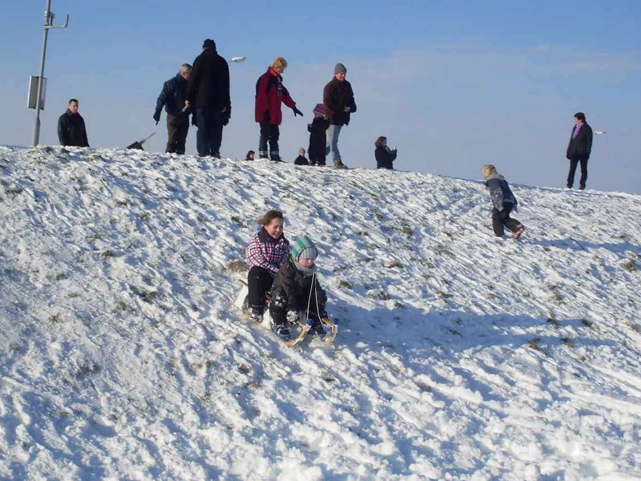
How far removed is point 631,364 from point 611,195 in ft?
33.1

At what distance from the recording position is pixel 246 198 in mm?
11517

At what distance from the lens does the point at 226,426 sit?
6.27 m

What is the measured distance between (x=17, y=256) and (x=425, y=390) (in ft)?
16.4

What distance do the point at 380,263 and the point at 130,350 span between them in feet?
15.2

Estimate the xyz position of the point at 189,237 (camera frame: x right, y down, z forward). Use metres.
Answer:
(-1.86, -0.04, 9.70)

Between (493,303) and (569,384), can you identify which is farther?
(493,303)

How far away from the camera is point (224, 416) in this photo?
21.1ft

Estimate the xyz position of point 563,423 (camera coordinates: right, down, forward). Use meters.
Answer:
(2.51, 1.90, 7.34)

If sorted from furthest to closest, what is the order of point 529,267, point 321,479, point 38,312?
point 529,267 → point 38,312 → point 321,479

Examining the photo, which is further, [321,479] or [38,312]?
[38,312]

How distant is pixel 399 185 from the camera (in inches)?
564

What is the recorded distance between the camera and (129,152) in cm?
1229

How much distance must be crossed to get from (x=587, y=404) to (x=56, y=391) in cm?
565

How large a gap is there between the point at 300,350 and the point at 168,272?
2.09 metres

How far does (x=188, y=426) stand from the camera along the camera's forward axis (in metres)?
6.17

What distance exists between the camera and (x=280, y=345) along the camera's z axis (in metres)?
7.82

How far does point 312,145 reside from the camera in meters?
15.2

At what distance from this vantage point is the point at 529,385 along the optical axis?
815 centimetres

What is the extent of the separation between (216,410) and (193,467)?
0.91m

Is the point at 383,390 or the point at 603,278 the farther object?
the point at 603,278

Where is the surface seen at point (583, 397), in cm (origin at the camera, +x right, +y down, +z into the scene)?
(298, 178, 808)

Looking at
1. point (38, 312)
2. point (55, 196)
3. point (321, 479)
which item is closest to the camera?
point (321, 479)
